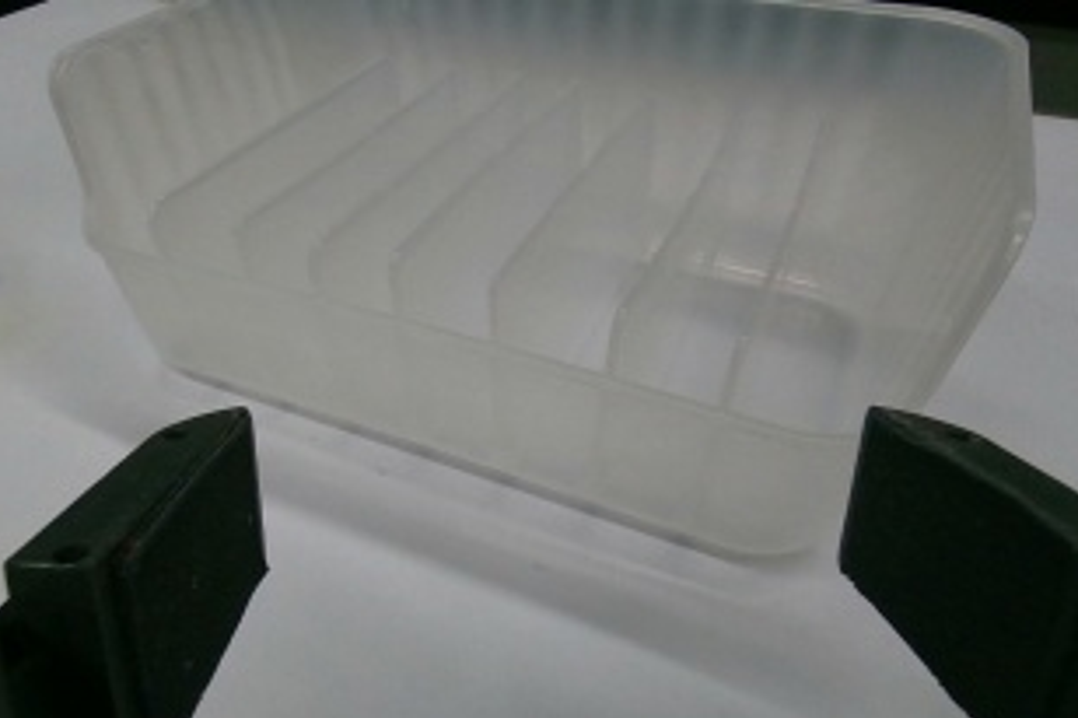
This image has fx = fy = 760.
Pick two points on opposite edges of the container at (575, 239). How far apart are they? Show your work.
Physical span ≈ 21.7 cm
Edge pixels: (113, 276), (1002, 276)
Apparent span = 1002 - 113 = 889 px
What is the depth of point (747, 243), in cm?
26.8
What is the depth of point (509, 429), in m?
0.188
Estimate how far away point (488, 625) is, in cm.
18.1
